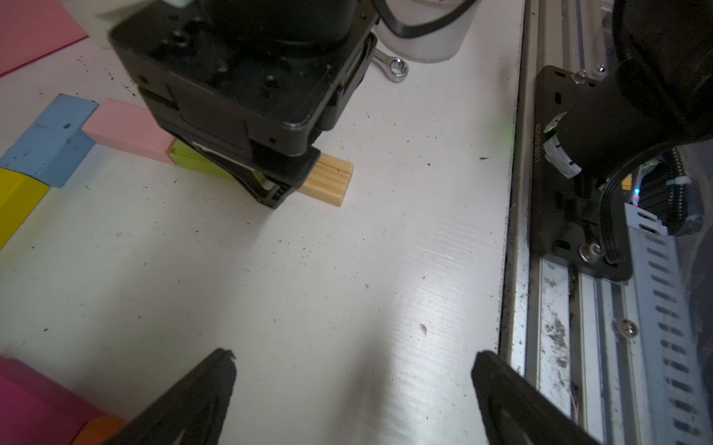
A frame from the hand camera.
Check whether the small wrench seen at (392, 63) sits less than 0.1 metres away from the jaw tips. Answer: No.
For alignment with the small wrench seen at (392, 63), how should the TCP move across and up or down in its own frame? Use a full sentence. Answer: The sideways and vertical offset from the gripper's axis to the small wrench seen at (392, 63) is 35 millimetres right and 106 millimetres up.
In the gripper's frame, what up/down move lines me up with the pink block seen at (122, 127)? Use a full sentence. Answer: The up/down move of the end effector in its own frame that lines it up with the pink block seen at (122, 127) is 65 millimetres up.
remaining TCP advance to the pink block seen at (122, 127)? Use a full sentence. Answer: Counting only the direction the gripper points, the pink block seen at (122, 127) is ahead of the jaw tips by 118 millimetres.
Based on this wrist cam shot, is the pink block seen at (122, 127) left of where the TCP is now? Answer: Yes.
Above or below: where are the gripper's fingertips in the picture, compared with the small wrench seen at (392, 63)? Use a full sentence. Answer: The gripper's fingertips appear below the small wrench seen at (392, 63) in the picture.
